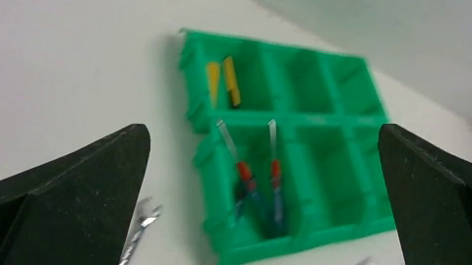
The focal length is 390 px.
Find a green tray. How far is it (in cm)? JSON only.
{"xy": [320, 96], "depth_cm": 66.2}
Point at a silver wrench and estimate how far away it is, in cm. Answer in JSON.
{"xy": [147, 216], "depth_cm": 46.5}
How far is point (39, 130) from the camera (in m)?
0.451
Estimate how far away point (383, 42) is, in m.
0.838
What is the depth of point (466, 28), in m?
0.788
